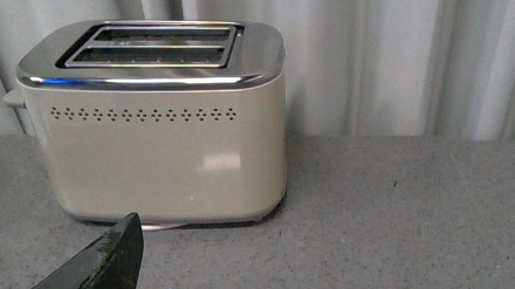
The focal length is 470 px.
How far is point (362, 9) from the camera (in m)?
0.608
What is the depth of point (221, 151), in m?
0.443
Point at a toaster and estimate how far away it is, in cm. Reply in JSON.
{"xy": [159, 115], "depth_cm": 42.3}
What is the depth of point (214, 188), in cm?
46.5
